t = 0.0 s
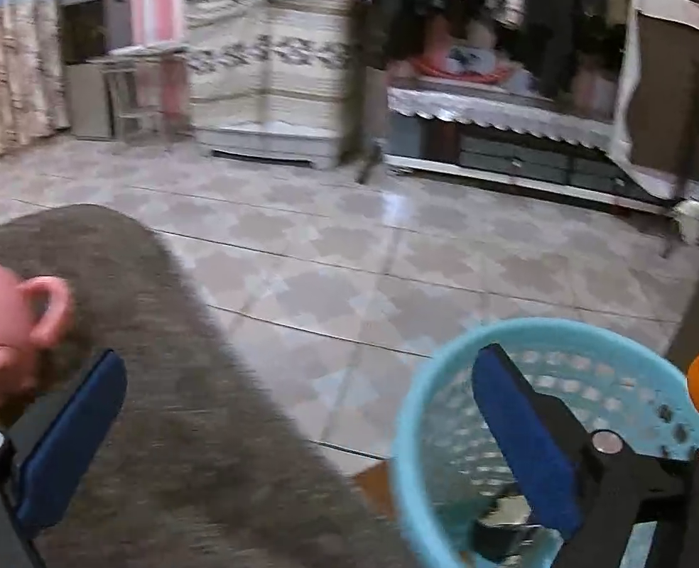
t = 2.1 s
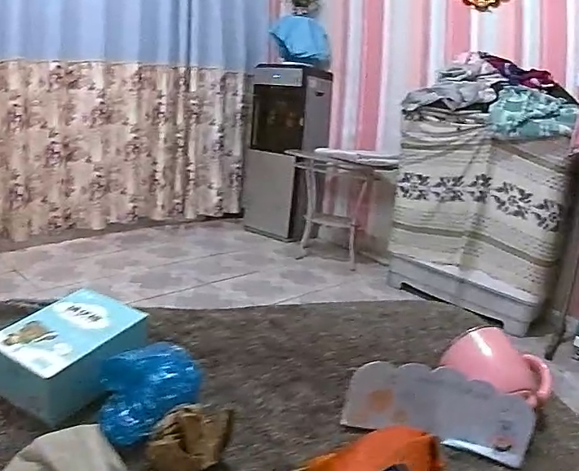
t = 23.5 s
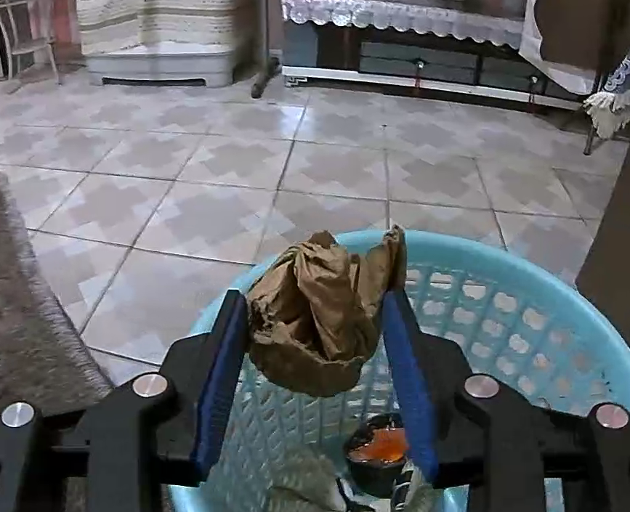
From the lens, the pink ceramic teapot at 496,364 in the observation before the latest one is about 36 centimetres away.
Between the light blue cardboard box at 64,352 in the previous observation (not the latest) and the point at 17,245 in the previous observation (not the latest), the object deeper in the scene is the point at 17,245 in the previous observation (not the latest).
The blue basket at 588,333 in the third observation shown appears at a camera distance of 24 centimetres.
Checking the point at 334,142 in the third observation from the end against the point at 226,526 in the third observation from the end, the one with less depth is the point at 226,526 in the third observation from the end.
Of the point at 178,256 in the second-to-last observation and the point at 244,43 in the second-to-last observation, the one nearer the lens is the point at 178,256 in the second-to-last observation.
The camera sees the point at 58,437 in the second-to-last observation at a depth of 25 centimetres.
